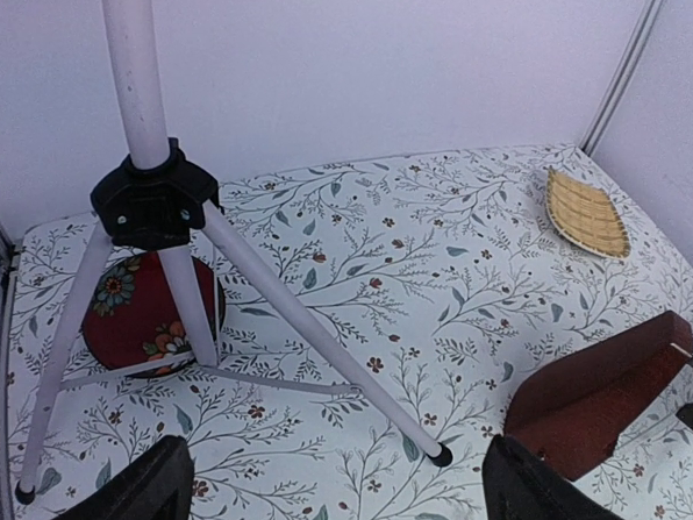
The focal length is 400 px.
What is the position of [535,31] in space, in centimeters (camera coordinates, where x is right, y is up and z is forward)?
(32.1, 38.3, 54.2)

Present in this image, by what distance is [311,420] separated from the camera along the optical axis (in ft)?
1.136

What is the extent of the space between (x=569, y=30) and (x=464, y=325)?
22.48 inches

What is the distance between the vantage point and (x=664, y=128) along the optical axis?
639 mm

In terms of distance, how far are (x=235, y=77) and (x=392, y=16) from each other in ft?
0.715

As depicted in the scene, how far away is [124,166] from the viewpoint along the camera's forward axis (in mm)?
161

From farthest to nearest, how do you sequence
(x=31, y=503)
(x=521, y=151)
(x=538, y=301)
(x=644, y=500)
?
(x=521, y=151)
(x=538, y=301)
(x=644, y=500)
(x=31, y=503)

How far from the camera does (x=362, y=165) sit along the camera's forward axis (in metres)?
0.613

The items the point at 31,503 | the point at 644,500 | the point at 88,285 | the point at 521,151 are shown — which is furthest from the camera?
the point at 521,151

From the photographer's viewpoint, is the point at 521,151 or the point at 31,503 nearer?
the point at 31,503

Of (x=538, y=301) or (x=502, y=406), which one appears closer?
(x=502, y=406)

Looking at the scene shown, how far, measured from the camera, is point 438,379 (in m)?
0.391

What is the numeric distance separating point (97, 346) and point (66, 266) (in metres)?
0.138

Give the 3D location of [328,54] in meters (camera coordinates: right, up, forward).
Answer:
(-0.022, 0.263, 0.461)

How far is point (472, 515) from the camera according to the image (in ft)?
0.985

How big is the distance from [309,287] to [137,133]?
1.033ft

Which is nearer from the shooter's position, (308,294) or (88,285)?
(88,285)

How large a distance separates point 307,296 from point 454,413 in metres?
0.202

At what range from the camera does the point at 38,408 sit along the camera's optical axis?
197 millimetres

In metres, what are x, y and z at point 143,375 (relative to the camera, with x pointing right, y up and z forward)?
(-0.198, -0.113, 0.342)

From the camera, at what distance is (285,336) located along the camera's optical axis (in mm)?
401

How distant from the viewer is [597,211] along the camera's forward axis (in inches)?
24.29

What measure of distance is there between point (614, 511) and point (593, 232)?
44.7 centimetres
